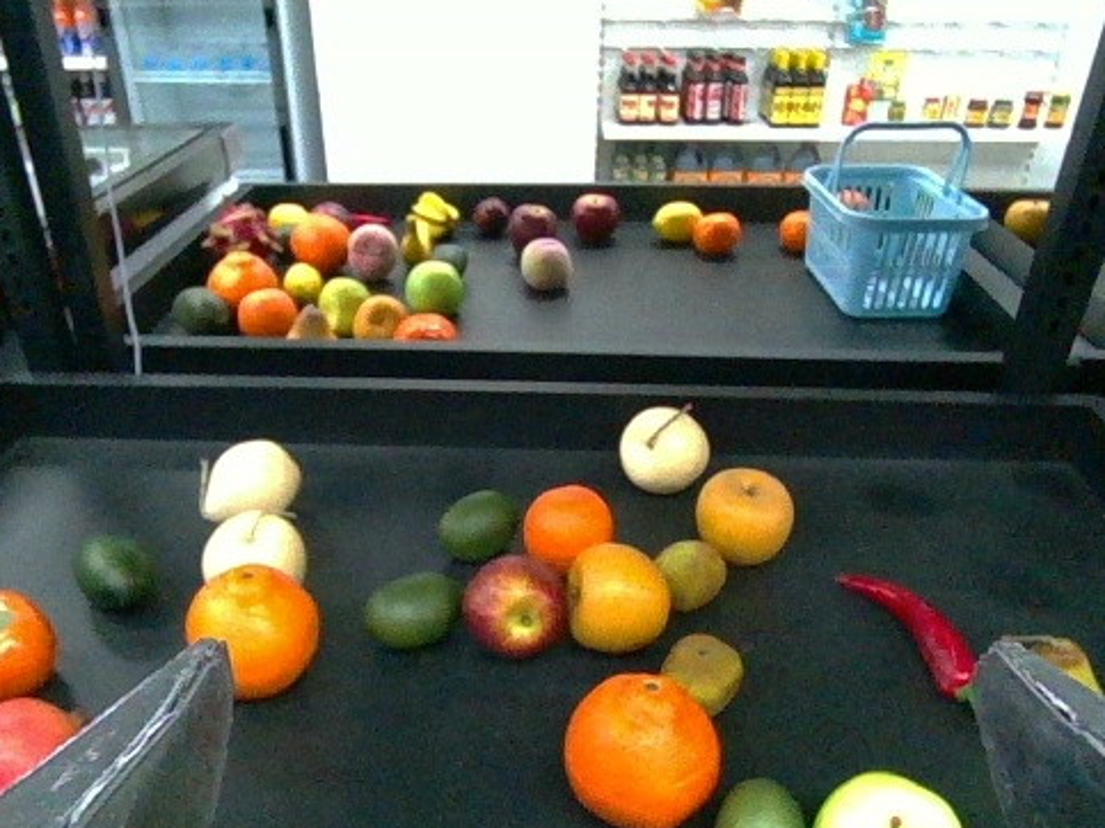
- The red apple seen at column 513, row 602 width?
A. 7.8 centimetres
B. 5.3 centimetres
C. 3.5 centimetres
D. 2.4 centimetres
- A
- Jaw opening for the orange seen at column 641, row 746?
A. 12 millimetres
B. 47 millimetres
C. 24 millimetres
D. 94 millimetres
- D
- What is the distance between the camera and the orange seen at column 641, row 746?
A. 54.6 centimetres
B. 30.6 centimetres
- A
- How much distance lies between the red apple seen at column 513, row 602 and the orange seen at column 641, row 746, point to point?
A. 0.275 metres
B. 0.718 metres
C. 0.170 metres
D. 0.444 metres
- C
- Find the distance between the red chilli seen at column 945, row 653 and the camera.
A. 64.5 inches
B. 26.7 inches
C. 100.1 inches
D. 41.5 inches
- B
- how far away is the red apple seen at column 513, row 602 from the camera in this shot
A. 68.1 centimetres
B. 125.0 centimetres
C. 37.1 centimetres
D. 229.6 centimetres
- A
